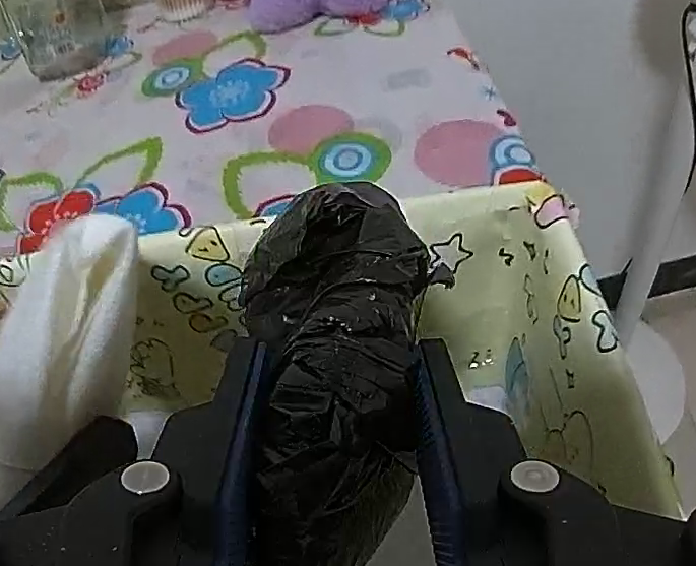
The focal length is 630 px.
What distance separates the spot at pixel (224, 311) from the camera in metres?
0.202 m

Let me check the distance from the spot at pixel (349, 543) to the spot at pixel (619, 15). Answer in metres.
0.749 m

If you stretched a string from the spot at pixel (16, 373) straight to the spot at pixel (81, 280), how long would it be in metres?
0.024 m

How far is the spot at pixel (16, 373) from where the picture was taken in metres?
0.115 m

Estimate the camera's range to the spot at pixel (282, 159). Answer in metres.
0.372 m

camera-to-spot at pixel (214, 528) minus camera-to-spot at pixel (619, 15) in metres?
-0.590 m

